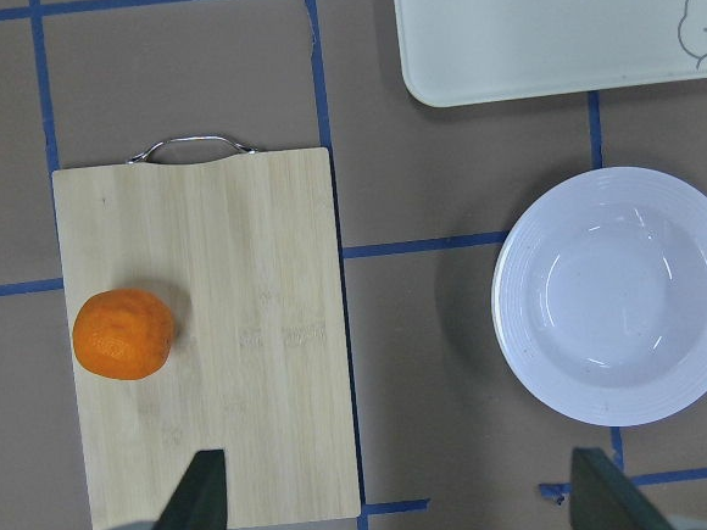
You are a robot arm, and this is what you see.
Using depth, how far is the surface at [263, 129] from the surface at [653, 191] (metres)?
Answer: 0.338 m
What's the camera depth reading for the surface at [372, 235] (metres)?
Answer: The depth is 0.507 m.
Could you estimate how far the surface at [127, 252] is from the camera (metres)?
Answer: Estimated at 0.494 m.
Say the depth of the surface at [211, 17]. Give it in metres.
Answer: Maybe 0.491 m.
